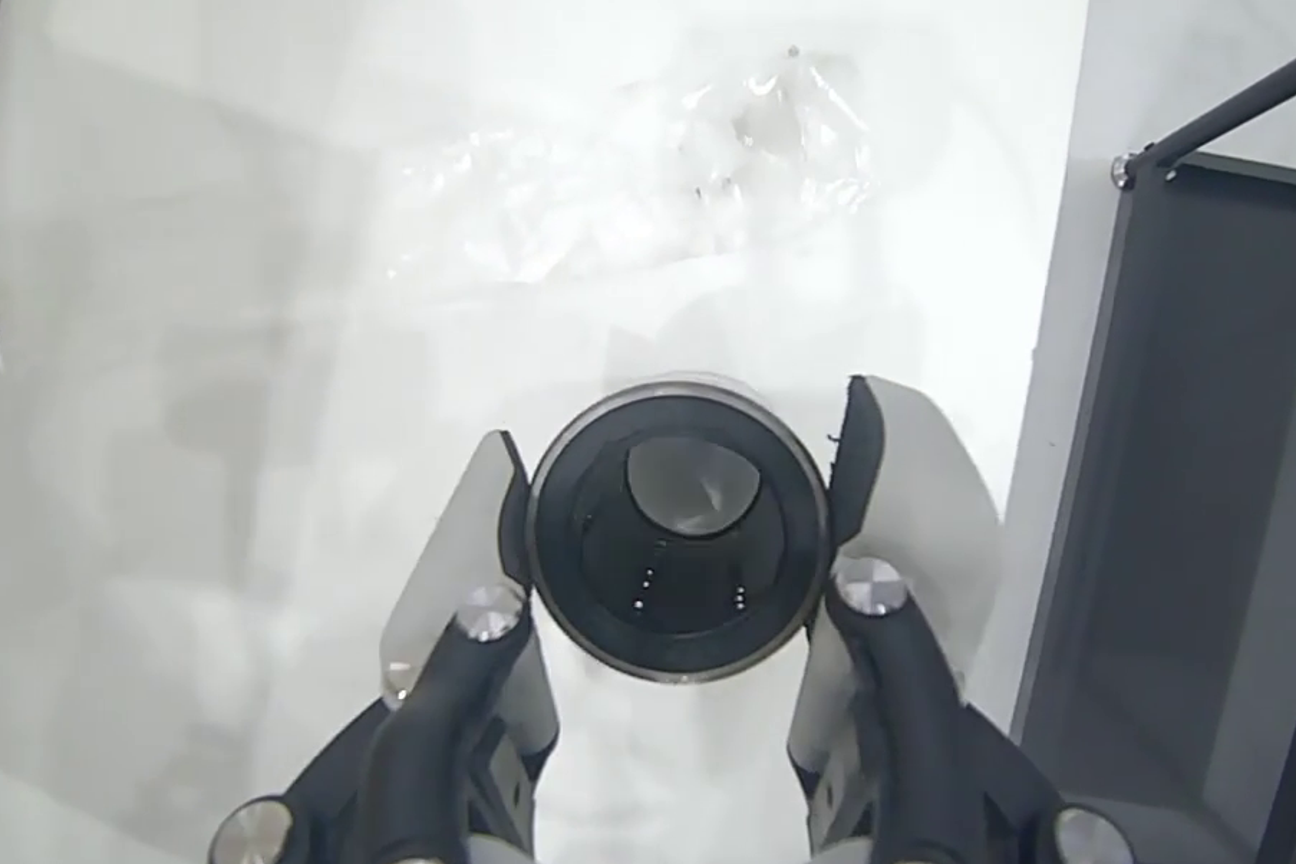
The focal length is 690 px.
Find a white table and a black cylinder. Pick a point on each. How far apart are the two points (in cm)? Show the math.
White table: pixel (238, 69), depth ≈ 18.1 cm
Black cylinder: pixel (681, 559), depth ≈ 11.7 cm
Offset across the image ≈ 17.2 cm
Depth offset = 18.1 - 11.7 = 6.4 cm
Straight-line distance = √(offset across the image² + depth offset²) = √(17.2² + 6.4²) = 18.4 cm
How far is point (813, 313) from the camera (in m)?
0.177
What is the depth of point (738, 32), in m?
0.169
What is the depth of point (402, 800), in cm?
6.8
